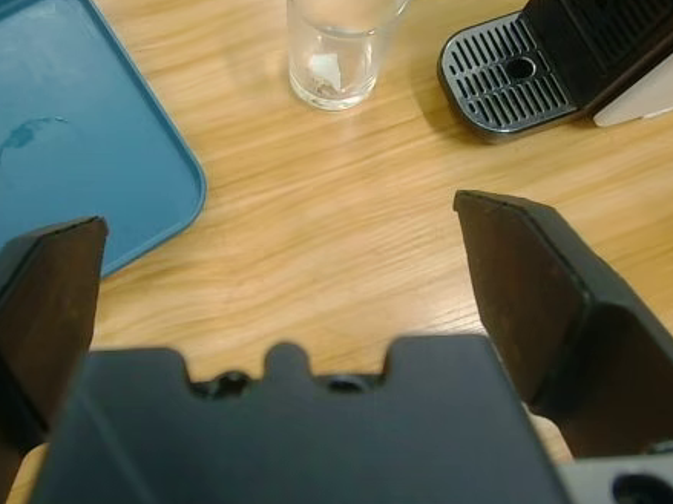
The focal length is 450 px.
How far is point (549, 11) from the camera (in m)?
0.297
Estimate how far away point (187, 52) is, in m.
0.343
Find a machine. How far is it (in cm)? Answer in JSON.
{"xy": [636, 26], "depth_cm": 24.5}
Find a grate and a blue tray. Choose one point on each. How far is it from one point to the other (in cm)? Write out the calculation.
Grate: pixel (500, 80), depth: about 31.0 cm
Blue tray: pixel (23, 118), depth: about 32.8 cm
Difference across the image: about 33.5 cm
Depth difference = 32.8 - 31.0 = 1.8 cm
Straight-line distance = sqrt(difference across the image^2 + depth difference^2) = sqrt(33.5^2 + 1.8^2) = 33.5 cm
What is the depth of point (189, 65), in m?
0.340
